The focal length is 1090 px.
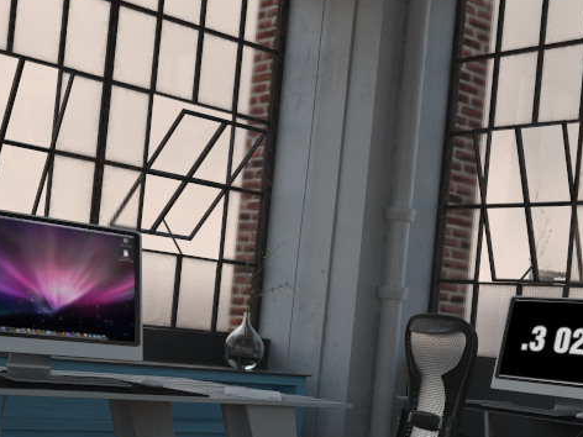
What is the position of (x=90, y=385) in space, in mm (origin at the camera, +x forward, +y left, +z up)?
(3553, 661, -550)

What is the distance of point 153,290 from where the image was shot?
6.35 m

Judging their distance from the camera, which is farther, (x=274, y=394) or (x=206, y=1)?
(x=206, y=1)

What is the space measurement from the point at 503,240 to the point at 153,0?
2.46 m

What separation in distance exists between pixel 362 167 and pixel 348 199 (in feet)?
0.67

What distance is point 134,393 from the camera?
345 centimetres

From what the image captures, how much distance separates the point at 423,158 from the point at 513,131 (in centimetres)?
61

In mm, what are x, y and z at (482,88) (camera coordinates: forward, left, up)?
(6680, -1136, 770)

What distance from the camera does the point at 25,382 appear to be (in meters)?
3.42

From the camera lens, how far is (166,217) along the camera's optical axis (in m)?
6.70

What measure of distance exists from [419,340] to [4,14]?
9.07 feet

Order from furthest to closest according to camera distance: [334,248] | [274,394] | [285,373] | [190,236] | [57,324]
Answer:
[190,236], [334,248], [285,373], [274,394], [57,324]

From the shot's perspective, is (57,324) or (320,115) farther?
(320,115)

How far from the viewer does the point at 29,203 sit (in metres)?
5.94

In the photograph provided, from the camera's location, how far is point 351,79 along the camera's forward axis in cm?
655

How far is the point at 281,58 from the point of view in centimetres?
701

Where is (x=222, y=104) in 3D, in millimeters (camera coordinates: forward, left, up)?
(6729, 418, 689)

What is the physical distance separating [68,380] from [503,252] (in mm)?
3614

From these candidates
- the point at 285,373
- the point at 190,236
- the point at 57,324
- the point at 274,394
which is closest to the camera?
the point at 57,324

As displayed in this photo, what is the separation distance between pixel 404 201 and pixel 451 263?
1.84ft

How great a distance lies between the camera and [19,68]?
564cm

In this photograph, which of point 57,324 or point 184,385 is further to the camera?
point 184,385

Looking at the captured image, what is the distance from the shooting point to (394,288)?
6.29m
